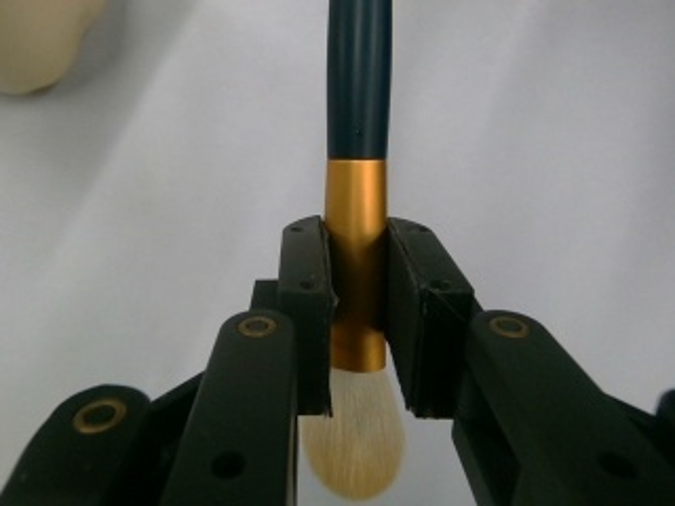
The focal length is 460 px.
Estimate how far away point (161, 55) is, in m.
0.19
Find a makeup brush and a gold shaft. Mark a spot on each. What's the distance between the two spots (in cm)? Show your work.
Makeup brush: pixel (353, 441), depth ~ 9.2 cm
Gold shaft: pixel (355, 176), depth ~ 8.2 cm
Offset in the image plane ~ 5.2 cm
Depth offset = 9.2 - 8.2 = 1.0 cm
Distance = sqrt(offset in the image plane**2 + depth offset**2) = sqrt(5.2**2 + 1.0**2) = 5.3 cm
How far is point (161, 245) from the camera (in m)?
0.18
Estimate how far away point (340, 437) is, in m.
0.09
